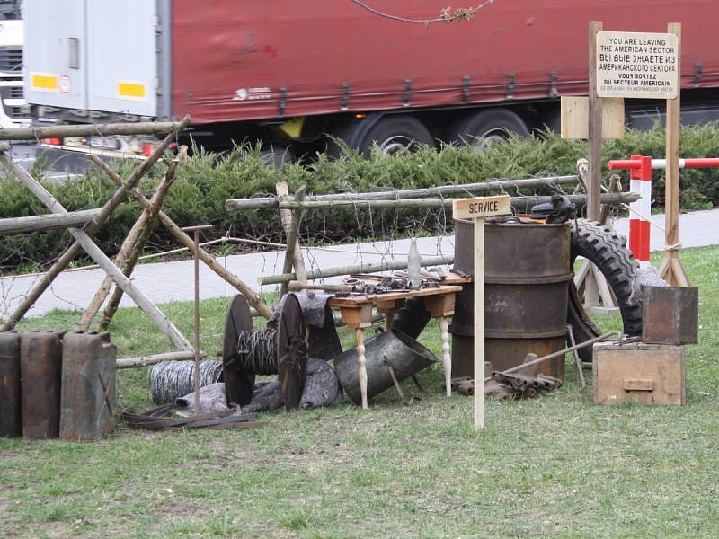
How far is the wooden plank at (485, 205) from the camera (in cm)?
1281.2
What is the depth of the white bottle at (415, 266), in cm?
1481.2
